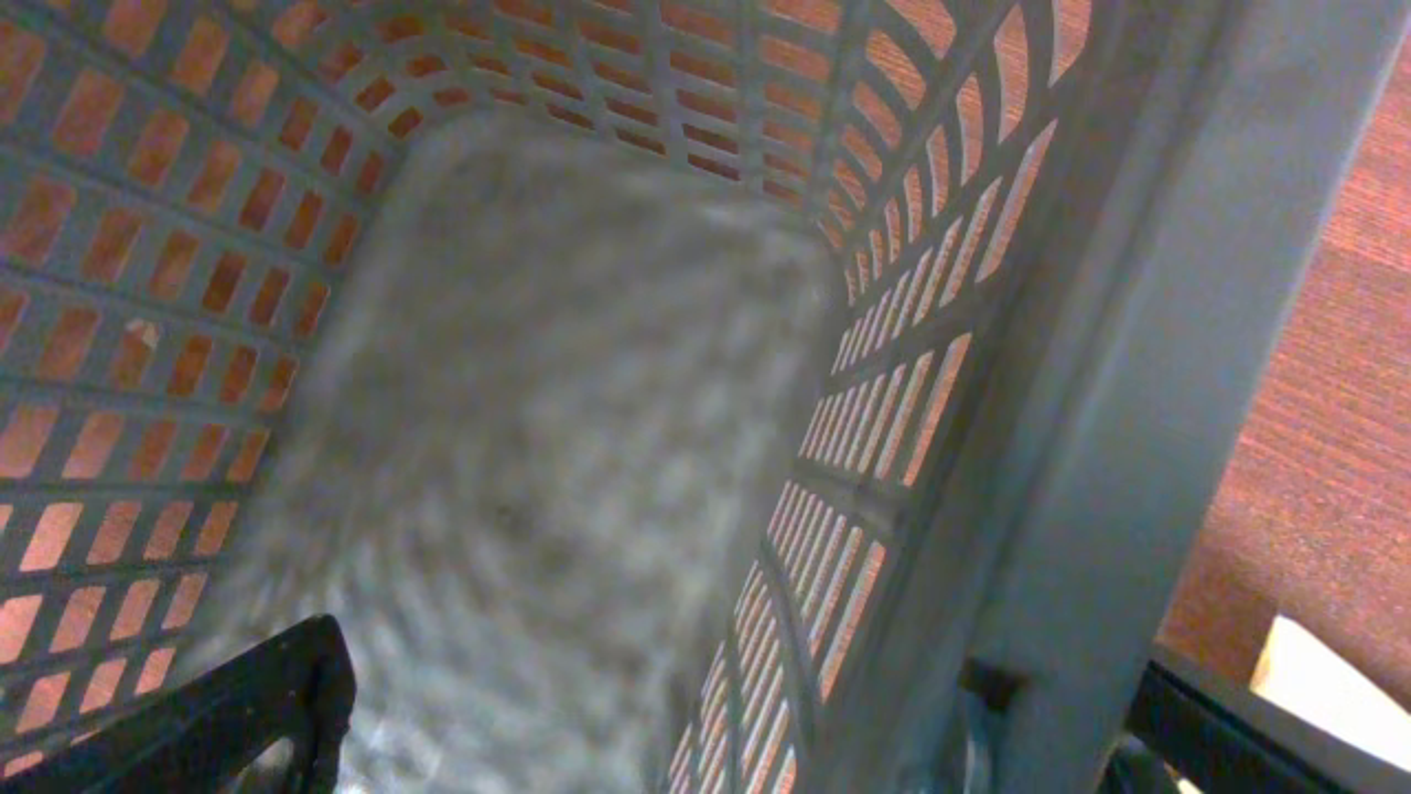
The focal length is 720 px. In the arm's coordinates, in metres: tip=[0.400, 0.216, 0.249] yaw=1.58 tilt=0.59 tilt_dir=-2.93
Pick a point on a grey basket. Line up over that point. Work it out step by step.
Grey basket: pixel (184, 290)
Going straight down, the gripper lands at: (767, 540)
Gap right in the picture: about -0.215 m
Gap up in the picture: about 0.092 m
Picture right, in the arm's axes = (cos(yaw), sin(yaw)) = (cos(1.58), sin(1.58)) = (-0.009, 1.000)
Picture up, in the arm's axes = (-sin(yaw), cos(yaw)) = (-1.000, -0.009)
Move = gap right * picture right + gap up * picture up = -0.215 * (-0.009, 1.000) + 0.092 * (-1.000, -0.009) = (-0.090, -0.216) m
New position = tip + move = (0.400, 0.216) + (-0.090, -0.216) = (0.310, 0.000) m
Distance to move = sqrt((-0.090)^2 + (-0.216)^2) = 0.234 m
Lined up to begin with (within 0.02 m)? 0.234 >= 0.02, so no
